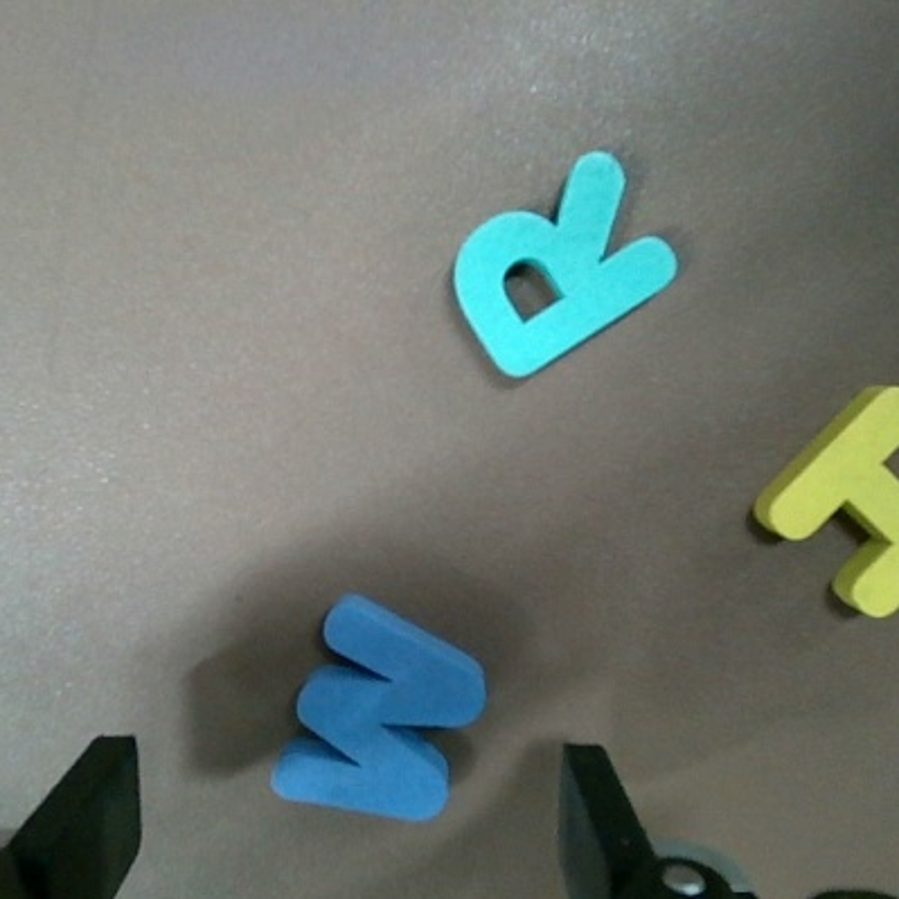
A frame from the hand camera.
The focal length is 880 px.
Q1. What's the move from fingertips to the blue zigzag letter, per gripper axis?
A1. 11 millimeters right; 25 millimeters up; 8 millimeters back

